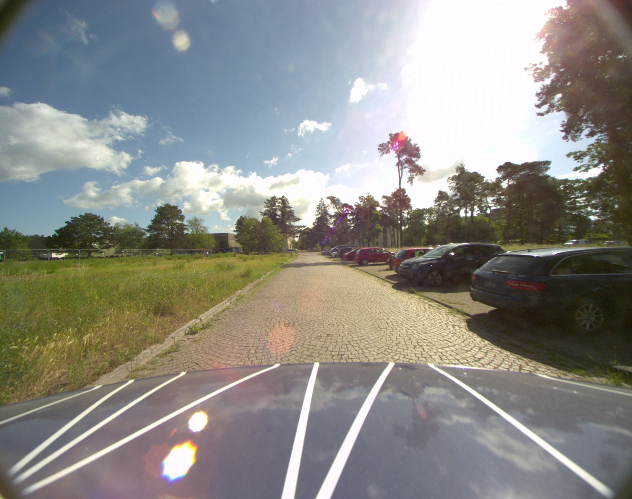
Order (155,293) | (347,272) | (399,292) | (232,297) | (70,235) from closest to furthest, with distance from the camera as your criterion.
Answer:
(155,293) → (232,297) → (399,292) → (347,272) → (70,235)

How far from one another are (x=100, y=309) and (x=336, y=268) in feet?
42.7

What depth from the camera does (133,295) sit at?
612 cm

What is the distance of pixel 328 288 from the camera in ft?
28.8

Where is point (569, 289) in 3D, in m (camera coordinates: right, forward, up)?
(4.14, 3.64, -0.62)

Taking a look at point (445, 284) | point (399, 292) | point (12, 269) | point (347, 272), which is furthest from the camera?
point (12, 269)

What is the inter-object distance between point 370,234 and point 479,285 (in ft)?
224

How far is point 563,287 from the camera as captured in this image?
12.2ft

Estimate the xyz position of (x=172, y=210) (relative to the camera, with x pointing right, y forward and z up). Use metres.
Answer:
(-50.94, 77.96, 14.68)

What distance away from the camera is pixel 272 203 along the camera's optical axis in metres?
78.3

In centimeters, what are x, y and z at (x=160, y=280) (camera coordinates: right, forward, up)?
(-579, 821, -105)

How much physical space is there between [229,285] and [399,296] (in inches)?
252

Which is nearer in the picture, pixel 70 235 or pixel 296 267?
pixel 296 267

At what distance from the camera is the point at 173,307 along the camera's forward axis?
5.30 m

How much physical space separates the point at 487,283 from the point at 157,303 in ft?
25.0

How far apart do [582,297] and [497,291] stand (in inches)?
41.9

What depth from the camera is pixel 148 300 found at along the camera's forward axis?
227 inches

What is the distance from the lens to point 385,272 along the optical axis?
1369cm

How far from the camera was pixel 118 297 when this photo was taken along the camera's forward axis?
630cm

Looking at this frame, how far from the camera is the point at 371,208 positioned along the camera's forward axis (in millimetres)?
71250

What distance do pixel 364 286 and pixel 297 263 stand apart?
601 inches

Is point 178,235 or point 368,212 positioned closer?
point 368,212

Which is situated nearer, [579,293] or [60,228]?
[579,293]
